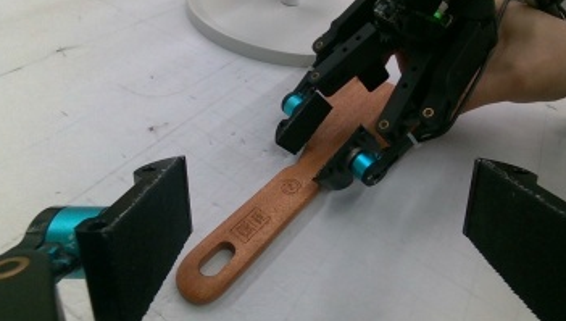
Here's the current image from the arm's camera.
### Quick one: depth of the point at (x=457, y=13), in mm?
171

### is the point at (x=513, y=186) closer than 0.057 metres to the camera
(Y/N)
N

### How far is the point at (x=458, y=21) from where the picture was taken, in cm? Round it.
17

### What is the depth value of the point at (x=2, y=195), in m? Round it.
0.18

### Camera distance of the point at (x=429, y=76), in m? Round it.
0.18

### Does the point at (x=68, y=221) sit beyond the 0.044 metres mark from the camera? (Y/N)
Y

